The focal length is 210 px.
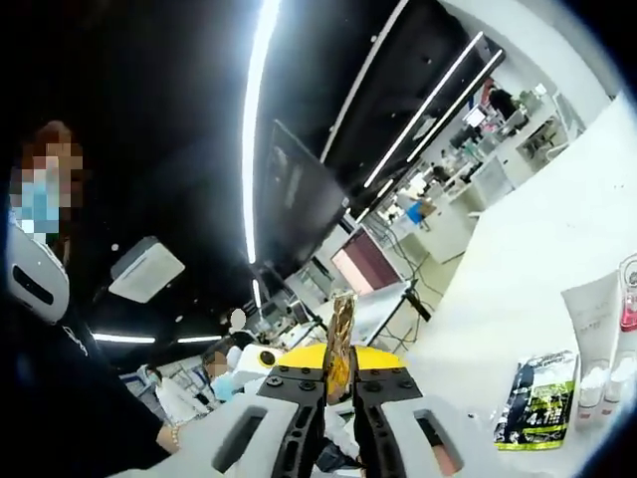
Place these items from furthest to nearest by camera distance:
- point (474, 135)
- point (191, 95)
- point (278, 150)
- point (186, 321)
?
point (186, 321) > point (474, 135) > point (191, 95) > point (278, 150)

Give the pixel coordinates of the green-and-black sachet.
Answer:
(537,400)

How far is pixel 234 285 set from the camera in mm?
4846

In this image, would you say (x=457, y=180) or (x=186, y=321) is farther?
(x=186, y=321)

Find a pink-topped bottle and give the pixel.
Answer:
(628, 299)

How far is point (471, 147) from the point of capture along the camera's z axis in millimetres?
3838

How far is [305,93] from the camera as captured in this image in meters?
2.095

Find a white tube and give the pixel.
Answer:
(595, 324)

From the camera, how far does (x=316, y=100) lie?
231.0 centimetres

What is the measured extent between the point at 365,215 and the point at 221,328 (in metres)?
4.852

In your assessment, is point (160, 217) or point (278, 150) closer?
point (278, 150)

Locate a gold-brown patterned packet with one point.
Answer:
(341, 329)

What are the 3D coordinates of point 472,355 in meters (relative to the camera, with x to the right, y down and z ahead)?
(0.289, 0.219, 0.319)

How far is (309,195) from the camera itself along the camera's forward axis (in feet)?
2.095

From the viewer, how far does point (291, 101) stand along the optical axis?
2089 mm

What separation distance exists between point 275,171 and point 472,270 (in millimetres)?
789

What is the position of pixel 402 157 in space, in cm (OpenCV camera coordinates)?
(185.6, -235.8, 489.9)

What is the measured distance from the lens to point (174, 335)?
13.461ft

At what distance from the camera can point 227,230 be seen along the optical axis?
3240 millimetres

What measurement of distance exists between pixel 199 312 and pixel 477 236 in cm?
581.3

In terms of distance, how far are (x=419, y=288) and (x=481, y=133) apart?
3622 mm
